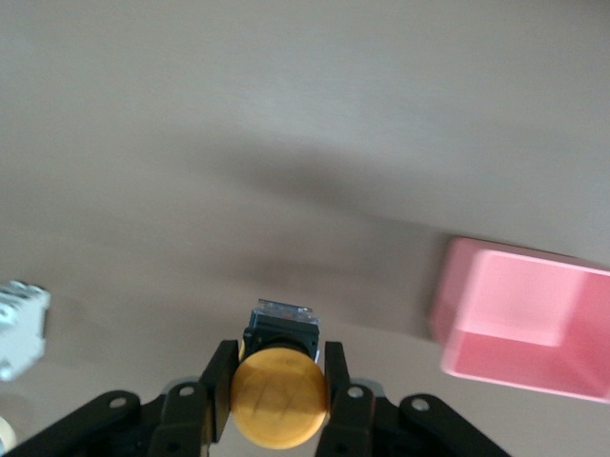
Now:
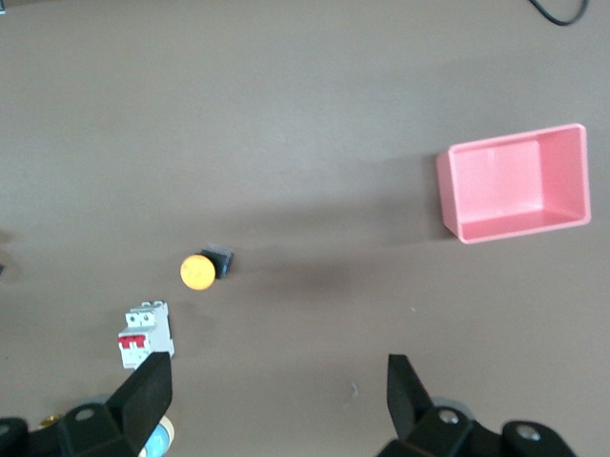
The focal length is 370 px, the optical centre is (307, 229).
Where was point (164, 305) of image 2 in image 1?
[44, 295]
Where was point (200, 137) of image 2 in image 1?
[157, 97]
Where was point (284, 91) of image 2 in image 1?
[292, 79]
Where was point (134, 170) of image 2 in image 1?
[52, 108]
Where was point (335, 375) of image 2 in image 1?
[233, 442]
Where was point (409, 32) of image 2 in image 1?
[488, 64]
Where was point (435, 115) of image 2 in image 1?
[475, 186]
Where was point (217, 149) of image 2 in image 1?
[176, 123]
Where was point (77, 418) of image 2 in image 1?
on the gripper
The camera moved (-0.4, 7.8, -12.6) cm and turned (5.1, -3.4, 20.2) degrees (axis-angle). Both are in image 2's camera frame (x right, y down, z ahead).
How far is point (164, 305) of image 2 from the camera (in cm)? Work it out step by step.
Match in image 1: (44, 295)
Lens distortion: small
Corrected for the turn = (44, 295) rotated by (-5.1, 3.4, -20.2) degrees = (112, 409)
Parallax in y = 409 − 305 = 104 px
Pixels from centre = 409 − 229 = 180 px
Depth = (focal length × move down − pixels from centre × move ahead) / parallax = (370 × 7.8 − 180 × (-12.6)) / 104 = (2886 − (-2268)) / 104 = 5154 / 104 = 49.6 cm
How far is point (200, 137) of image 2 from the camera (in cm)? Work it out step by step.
Match in image 1: (157, 97)
Lens distortion: small
Corrected for the turn = (157, 97) rotated by (-5.1, 3.4, -20.2) degrees = (156, 188)
Parallax in y = 188 − 137 = 51 px
Pixels from centre = 188 − 229 = -41 px
Depth = (focal length × move down − pixels from centre × move ahead) / parallax = (370 × 7.8 − (-41) × (-12.6)) / 51 = (2886 − 516.6) / 51 = 2369.4 / 51 = 46.5 cm
